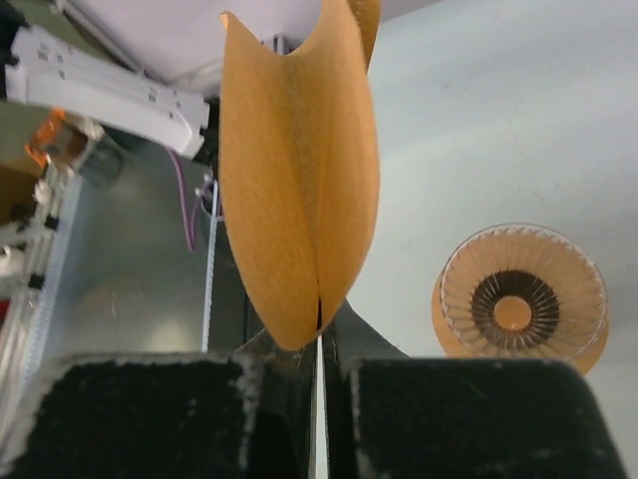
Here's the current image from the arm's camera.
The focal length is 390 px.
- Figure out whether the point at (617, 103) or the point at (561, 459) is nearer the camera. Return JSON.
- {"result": "point at (561, 459)"}
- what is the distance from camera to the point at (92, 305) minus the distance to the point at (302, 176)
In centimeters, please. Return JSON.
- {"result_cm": 55.8}
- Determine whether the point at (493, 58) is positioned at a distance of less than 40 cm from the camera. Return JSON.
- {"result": false}
